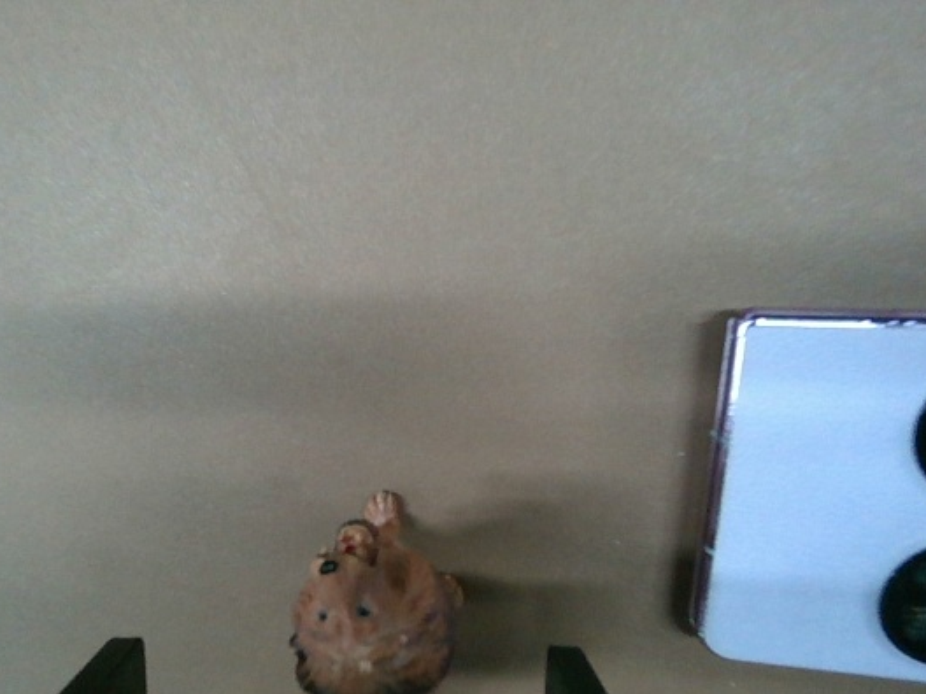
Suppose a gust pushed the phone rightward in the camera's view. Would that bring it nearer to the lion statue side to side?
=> no
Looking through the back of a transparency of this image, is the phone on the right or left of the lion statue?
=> left
